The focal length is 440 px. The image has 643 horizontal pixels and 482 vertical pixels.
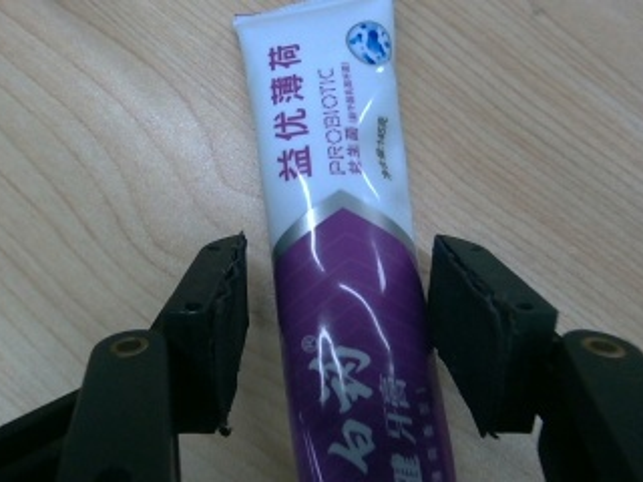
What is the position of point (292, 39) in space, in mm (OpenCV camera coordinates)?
(-8, -53, 114)

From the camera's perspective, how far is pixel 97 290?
0.113 meters

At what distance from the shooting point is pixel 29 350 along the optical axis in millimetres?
110

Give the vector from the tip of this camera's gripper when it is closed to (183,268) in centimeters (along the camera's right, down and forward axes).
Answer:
(-4.1, 0.1, 0.2)

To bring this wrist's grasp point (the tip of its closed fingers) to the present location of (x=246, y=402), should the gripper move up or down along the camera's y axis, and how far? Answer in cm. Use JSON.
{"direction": "down", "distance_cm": 3.4}

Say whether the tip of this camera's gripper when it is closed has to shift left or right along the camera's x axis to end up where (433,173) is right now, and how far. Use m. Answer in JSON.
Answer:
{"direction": "right", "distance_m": 0.027}

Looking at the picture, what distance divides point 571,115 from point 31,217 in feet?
0.503

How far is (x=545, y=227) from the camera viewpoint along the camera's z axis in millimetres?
119

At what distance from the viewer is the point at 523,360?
68mm

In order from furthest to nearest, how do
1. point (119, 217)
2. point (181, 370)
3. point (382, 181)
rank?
point (119, 217) > point (382, 181) > point (181, 370)

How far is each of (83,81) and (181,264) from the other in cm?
6.3

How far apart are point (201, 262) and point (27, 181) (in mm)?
72

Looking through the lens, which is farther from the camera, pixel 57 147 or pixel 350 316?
pixel 57 147

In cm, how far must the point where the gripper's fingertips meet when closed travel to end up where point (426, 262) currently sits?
2.4

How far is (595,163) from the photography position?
0.123m

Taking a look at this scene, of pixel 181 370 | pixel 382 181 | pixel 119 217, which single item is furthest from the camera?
pixel 119 217

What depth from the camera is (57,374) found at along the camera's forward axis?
0.357ft

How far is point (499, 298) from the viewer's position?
70mm

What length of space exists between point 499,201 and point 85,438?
4.29 inches

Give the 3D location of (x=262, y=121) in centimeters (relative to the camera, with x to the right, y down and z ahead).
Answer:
(-1.5, -3.1, 11.2)

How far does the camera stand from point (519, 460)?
0.109 metres

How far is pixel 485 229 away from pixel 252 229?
6.3 cm

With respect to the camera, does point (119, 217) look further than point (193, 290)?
Yes

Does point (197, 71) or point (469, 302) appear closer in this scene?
point (469, 302)

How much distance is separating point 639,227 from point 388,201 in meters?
0.078

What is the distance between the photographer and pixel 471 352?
7.7cm

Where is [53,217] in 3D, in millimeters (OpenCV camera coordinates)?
(-74, -6, 117)
